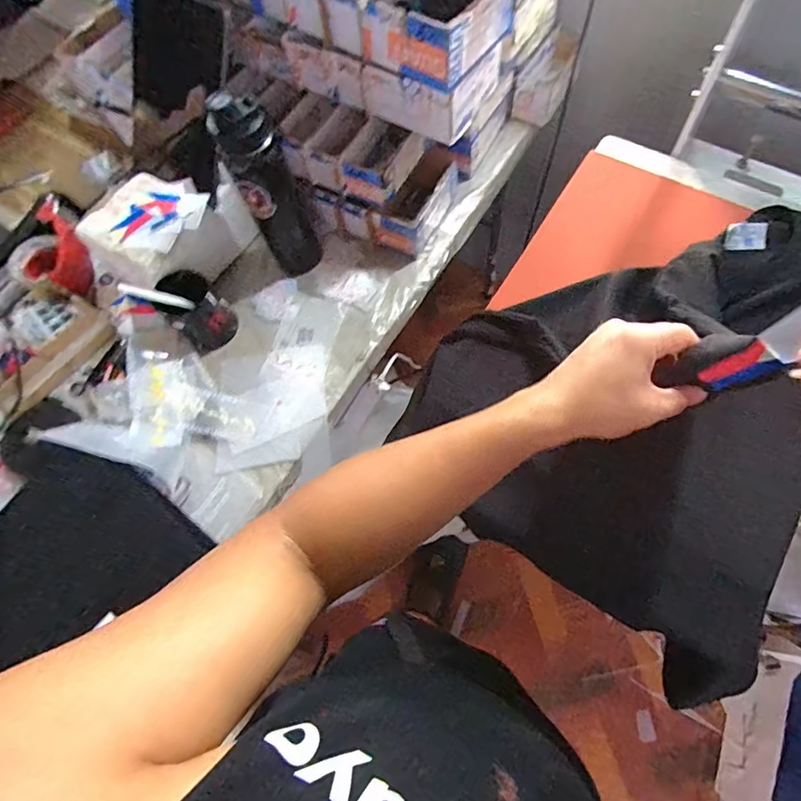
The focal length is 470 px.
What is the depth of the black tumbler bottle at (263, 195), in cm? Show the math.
Edges: (219, 90), (309, 272)
True span ≈ 29.7 cm
Span in the image = √((309 - 219)² + (272 - 90)²) = 203 px
Depth = focal length × true span / span in the image = 470 × 29.7 / 203 = 68.8 cm
